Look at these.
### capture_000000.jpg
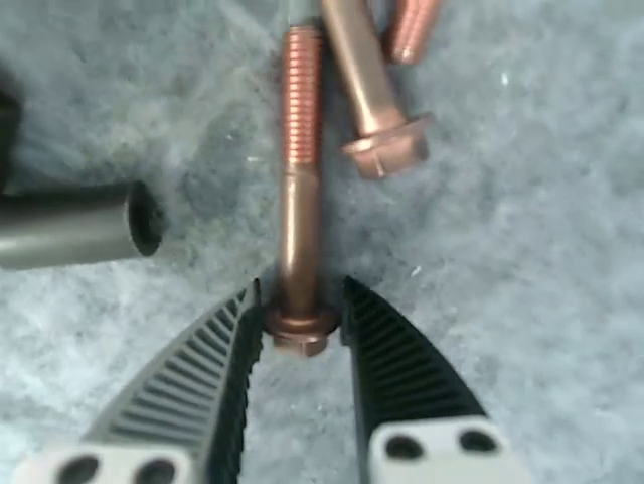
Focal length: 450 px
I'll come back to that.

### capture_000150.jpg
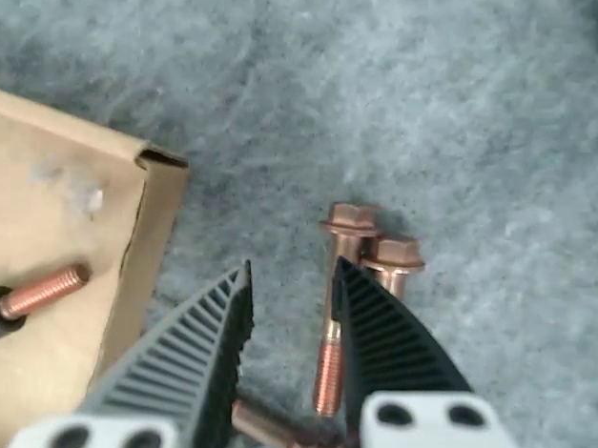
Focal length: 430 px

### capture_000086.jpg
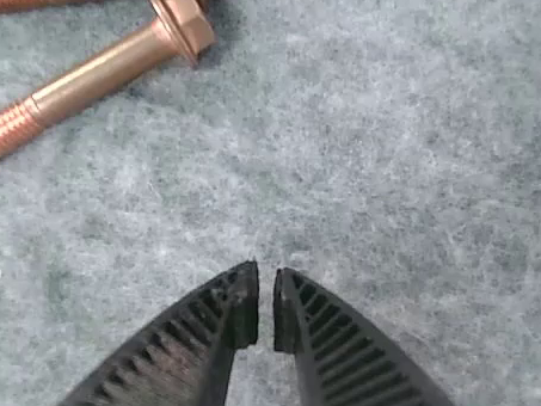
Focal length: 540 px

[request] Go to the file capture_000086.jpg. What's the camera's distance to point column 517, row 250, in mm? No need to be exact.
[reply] 137 millimeters
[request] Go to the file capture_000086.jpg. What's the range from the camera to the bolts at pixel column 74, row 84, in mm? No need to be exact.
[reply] 132 millimeters
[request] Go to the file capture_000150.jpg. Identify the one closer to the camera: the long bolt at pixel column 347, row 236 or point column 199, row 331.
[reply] point column 199, row 331
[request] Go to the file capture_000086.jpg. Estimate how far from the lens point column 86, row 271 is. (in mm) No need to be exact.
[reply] 137 millimeters
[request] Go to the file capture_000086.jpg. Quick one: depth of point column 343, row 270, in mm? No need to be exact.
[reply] 137 millimeters
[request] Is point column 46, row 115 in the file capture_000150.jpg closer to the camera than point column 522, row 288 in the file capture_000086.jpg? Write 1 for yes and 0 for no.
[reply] 1
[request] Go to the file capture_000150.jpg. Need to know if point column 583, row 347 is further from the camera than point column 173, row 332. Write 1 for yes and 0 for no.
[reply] 1
